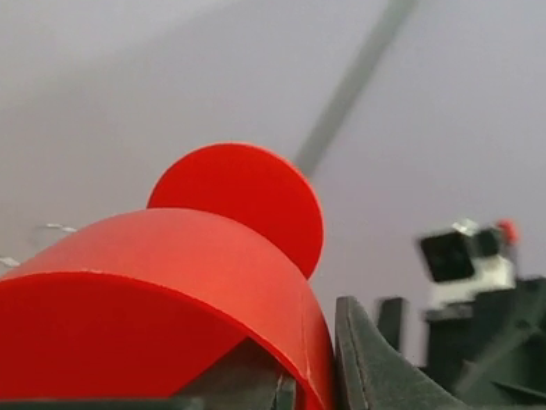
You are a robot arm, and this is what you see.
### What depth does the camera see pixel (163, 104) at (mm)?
896

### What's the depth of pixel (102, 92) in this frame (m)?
0.825

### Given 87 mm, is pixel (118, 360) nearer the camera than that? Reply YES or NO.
NO

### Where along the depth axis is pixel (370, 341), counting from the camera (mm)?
105

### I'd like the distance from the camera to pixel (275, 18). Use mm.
932

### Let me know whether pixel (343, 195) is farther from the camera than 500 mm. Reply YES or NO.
YES

